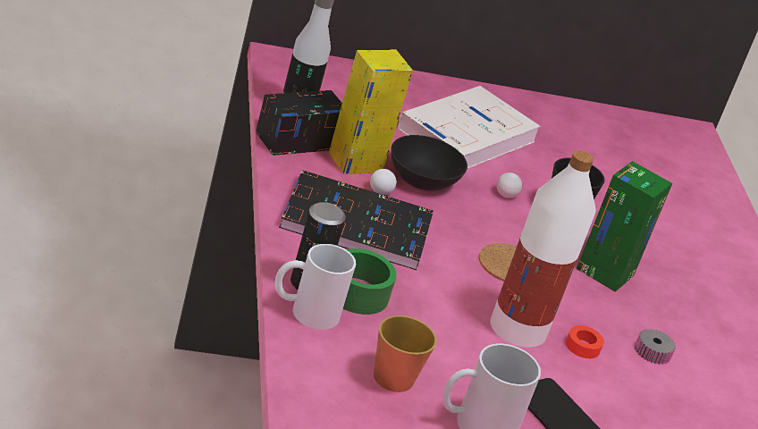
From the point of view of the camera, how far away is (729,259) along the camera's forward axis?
272.1cm

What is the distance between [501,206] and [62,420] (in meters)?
0.986

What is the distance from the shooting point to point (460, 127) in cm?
279.3

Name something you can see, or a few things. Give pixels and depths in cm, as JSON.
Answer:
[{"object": "ball", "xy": [383, 181], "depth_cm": 259.0}]

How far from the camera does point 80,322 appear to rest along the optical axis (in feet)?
10.904

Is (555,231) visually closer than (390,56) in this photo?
Yes

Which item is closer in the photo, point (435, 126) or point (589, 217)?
point (589, 217)

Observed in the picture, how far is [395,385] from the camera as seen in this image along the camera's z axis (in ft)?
7.246

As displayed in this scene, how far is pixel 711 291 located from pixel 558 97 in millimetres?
583

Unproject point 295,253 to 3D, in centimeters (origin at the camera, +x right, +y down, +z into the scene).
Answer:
(-12.6, 5.8, 242.6)

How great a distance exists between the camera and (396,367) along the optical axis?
218.5 centimetres

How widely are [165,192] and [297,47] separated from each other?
1.187 meters

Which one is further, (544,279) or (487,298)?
(487,298)

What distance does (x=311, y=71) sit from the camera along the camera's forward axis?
8.795 feet

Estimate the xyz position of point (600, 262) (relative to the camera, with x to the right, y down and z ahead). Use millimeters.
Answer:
(349, 76, 2549)

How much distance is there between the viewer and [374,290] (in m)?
2.320

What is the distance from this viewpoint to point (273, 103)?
2.620m

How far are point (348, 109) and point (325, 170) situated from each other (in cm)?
10.7
